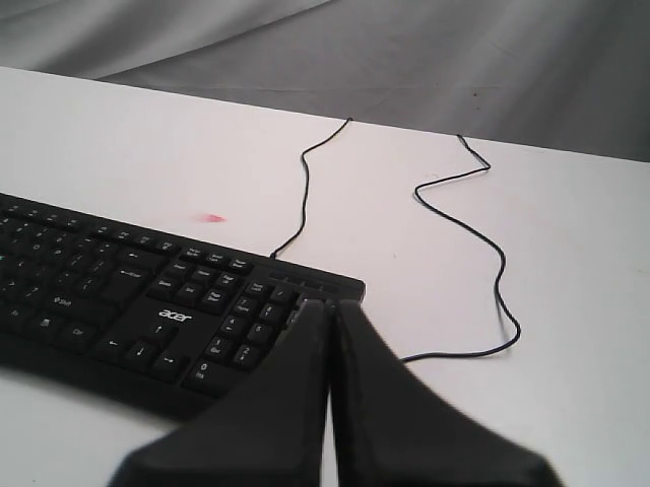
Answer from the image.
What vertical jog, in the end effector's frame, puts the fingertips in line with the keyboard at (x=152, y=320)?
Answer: down: 10.3 centimetres
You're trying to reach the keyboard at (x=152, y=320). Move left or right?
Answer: left
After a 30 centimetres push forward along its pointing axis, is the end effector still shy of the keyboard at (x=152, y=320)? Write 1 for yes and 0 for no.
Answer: 0
